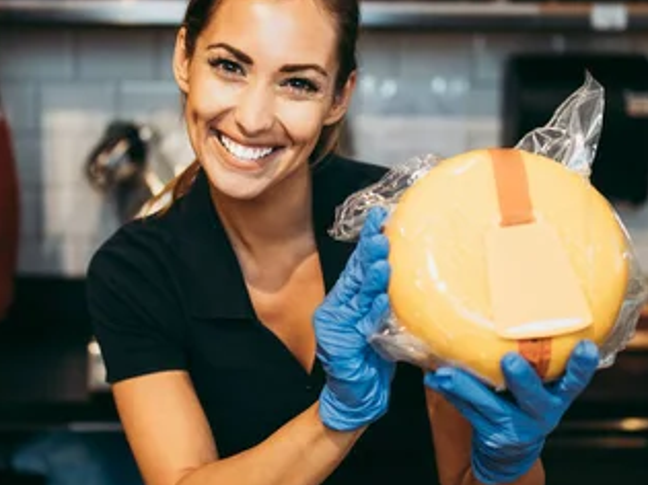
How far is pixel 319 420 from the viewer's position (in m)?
1.38

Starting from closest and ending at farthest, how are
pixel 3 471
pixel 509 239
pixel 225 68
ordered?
1. pixel 509 239
2. pixel 225 68
3. pixel 3 471

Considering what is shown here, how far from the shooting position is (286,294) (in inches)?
68.4

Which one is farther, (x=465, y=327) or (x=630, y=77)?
(x=630, y=77)

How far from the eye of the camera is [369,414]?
4.44ft

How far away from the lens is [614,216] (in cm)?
128

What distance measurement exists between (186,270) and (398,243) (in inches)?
20.1

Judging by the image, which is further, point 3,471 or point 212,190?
point 3,471

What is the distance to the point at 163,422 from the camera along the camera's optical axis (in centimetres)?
157

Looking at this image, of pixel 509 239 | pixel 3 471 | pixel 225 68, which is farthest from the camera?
pixel 3 471

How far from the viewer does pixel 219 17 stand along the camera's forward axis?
1558mm

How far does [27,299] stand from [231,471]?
2.21m

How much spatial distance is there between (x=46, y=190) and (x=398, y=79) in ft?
3.18

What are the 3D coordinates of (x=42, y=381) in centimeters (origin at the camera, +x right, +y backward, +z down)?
(-63, -302, 31)

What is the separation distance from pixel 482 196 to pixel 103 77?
2.46 metres

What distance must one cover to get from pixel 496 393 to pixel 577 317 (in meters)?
0.13

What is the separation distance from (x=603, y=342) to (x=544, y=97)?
83.4 inches

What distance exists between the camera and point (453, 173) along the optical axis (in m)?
1.26

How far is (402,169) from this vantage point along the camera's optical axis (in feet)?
4.74

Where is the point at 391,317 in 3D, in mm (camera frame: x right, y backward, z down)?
(64, -1273, 70)

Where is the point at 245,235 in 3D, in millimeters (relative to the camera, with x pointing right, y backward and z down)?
(-100, -1745, -9)

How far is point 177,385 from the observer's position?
1.60 m

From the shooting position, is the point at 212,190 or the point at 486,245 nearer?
the point at 486,245
